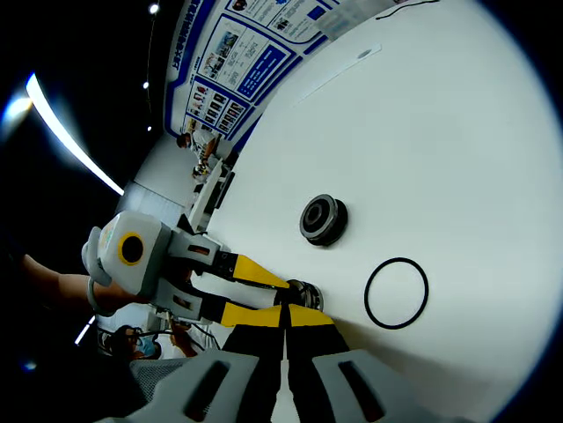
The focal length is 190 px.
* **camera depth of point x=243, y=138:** 3164mm.
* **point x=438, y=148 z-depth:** 95mm.
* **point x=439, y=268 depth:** 74mm.
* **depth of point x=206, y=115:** 2769mm.
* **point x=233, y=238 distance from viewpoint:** 367mm.
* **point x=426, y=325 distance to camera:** 65mm.
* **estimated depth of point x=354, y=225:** 140mm.
